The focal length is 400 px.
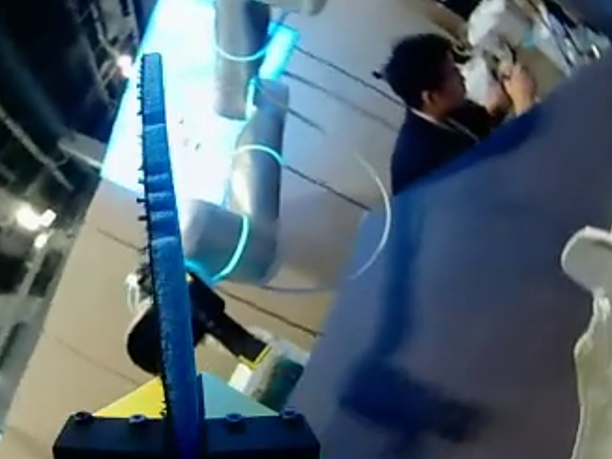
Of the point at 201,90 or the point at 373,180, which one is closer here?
the point at 201,90

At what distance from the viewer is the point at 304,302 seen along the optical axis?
2.330 meters

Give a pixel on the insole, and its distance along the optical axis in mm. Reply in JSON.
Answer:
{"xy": [160, 235], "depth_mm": 91}

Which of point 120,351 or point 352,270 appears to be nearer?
point 352,270

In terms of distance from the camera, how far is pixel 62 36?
4.292m

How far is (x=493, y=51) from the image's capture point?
2158 millimetres

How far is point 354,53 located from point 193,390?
109.97 inches

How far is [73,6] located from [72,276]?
440.9 cm

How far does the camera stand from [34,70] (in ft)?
13.380

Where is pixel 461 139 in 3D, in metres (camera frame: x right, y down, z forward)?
(0.522, -0.279, 1.208)

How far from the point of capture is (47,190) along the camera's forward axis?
5.341m

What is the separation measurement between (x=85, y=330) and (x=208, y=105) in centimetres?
152.9

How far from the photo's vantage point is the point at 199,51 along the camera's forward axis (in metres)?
1.583

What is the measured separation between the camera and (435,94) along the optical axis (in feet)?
3.624

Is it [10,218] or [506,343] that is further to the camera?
[10,218]

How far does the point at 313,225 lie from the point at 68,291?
1536mm

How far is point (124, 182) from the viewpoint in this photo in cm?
185.0

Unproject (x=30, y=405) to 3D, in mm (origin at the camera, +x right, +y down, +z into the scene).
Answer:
(-1725, 1213, 1961)
